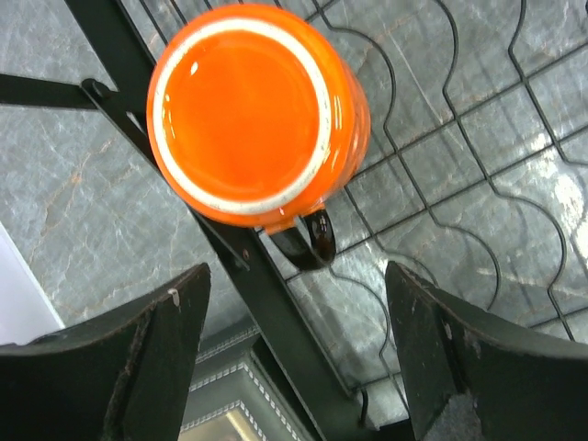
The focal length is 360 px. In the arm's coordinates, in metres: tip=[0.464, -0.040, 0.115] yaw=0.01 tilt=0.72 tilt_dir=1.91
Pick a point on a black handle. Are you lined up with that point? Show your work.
Black handle: at (317, 256)
Spot straight below the gripper: (306, 254)
Offset right in the picture ≈ 0.004 m
Offset up in the picture ≈ -0.002 m
Picture right, in the arm's axes = (cos(yaw), sin(yaw)) = (cos(0.01), sin(0.01)) = (1.000, 0.010)
Picture up, in the arm's axes = (-sin(yaw), cos(yaw)) = (-0.010, 1.000)
Move = offset right × picture right + offset up × picture up = 0.004 × (1.000, 0.010) + (-0.002) × (-0.010, 1.000) = (0.004, -0.002) m
New position = tip + move = (0.464, -0.040) + (0.004, -0.002) = (0.468, -0.042) m
Distance to move = √(0.004² + (-0.002)²) = 0.004 m
Lined up (within 0.02 m)? 0.004 < 0.02, so yes
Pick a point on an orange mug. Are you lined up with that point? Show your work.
Orange mug: at (258, 110)
Spot straight below the gripper: (306, 254)
Offset right in the picture ≈ -0.011 m
Offset up in the picture ≈ 0.062 m
Picture right, in the arm's axes = (cos(yaw), sin(yaw)) = (cos(0.01), sin(0.01)) = (1.000, 0.010)
Picture up, in the arm's axes = (-sin(yaw), cos(yaw)) = (-0.010, 1.000)
Move = offset right × picture right + offset up × picture up = -0.011 × (1.000, 0.010) + 0.062 × (-0.010, 1.000) = (-0.012, 0.062) m
New position = tip + move = (0.464, -0.040) + (-0.012, 0.062) = (0.452, 0.022) m
Distance to move = √((-0.012)² + 0.062²) = 0.063 m
Lined up (within 0.02 m)? 0.063 ≥ 0.02, so no
